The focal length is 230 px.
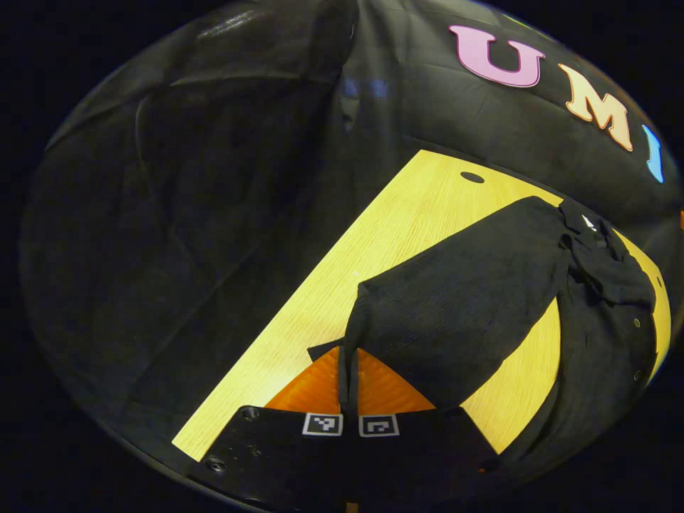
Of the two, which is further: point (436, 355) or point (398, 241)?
point (398, 241)

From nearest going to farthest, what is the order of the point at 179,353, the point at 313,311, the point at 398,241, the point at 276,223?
the point at 313,311
the point at 398,241
the point at 179,353
the point at 276,223

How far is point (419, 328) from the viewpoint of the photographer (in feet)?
0.490

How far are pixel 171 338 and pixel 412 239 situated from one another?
406 millimetres

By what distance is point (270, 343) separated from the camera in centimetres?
14.3

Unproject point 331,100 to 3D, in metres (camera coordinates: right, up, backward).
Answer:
(-0.040, 0.555, -0.546)

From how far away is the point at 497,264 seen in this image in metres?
0.194

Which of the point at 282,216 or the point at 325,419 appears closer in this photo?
the point at 325,419

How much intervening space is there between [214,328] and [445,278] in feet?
1.394

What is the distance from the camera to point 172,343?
0.907 feet

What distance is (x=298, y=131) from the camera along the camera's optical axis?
0.456 m

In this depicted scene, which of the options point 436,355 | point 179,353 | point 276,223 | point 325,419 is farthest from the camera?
point 276,223

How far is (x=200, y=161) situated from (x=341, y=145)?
54.8 centimetres

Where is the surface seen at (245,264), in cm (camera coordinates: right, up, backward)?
(-20.2, -1.9, -44.3)

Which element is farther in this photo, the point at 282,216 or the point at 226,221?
the point at 282,216

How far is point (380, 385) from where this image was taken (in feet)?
0.295

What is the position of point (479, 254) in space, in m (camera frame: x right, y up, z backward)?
(0.144, 0.003, -0.206)

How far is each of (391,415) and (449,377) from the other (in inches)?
3.20

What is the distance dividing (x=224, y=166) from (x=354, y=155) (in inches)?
21.45

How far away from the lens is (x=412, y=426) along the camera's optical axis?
0.178 feet

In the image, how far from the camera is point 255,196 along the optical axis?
40.9 cm

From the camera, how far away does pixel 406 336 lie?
145 millimetres

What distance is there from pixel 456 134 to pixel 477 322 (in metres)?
0.717
